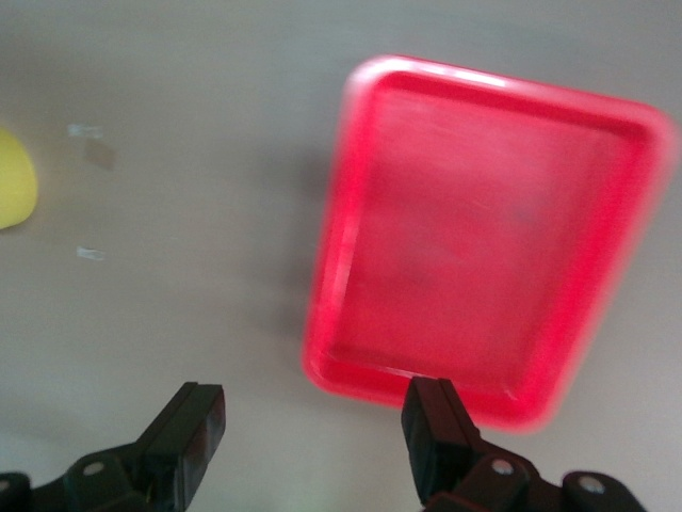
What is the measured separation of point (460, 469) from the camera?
5.13 inches

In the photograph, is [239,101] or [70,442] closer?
[239,101]

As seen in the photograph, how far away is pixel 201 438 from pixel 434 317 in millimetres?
323

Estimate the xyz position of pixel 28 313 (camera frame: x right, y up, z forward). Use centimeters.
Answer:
(-37.6, -6.6, 48.6)

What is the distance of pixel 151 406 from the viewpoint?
516 mm

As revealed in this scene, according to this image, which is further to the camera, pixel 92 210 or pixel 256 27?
pixel 92 210

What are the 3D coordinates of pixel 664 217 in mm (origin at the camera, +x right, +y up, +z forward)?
(294, 37, 374)

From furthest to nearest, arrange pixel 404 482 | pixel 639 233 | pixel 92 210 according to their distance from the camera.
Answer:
pixel 404 482 → pixel 92 210 → pixel 639 233

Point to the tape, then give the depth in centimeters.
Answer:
[13, 179], 40.3 centimeters

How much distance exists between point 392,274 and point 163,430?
307mm

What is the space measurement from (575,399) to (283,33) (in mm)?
474

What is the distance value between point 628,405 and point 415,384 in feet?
1.332

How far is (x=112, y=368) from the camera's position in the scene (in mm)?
501

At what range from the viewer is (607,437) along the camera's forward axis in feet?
1.510

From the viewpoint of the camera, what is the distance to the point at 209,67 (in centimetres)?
37.2

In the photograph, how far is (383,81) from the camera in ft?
1.125

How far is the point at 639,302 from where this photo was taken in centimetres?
40.3

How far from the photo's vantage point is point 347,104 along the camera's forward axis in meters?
0.369
